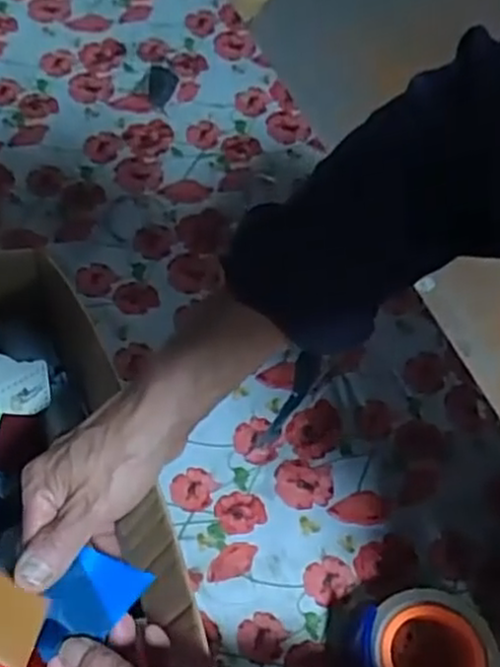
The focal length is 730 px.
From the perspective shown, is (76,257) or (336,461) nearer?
(336,461)

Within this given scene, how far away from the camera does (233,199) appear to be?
77.9 centimetres

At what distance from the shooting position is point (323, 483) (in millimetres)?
614

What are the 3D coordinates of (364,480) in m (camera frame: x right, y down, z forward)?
(0.097, 0.126, 0.624)

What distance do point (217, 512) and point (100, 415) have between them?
0.718ft

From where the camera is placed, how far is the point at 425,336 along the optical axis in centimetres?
71.8

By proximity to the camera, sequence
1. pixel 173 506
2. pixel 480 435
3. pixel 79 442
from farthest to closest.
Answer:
1. pixel 480 435
2. pixel 173 506
3. pixel 79 442

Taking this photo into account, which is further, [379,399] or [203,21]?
[203,21]

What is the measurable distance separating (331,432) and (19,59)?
1.782 ft

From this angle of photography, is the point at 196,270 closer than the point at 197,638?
No

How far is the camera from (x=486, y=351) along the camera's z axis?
1.643m

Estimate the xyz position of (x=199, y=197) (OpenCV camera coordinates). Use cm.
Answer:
(-5.3, -13.1, 77.4)

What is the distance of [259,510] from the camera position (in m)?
0.592

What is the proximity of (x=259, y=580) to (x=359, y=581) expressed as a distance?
0.080 meters

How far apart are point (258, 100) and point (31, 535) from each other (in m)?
0.614

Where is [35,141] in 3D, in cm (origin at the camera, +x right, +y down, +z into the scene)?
(-22.4, -19.4, 78.8)

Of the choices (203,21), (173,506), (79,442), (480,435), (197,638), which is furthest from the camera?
(203,21)

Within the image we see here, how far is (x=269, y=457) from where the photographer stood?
2.026 feet

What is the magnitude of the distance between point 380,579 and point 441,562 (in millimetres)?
56

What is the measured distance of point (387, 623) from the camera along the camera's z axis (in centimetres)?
50.6

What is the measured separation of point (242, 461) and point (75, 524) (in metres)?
0.257

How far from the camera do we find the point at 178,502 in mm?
587

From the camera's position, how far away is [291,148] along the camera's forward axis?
838 millimetres
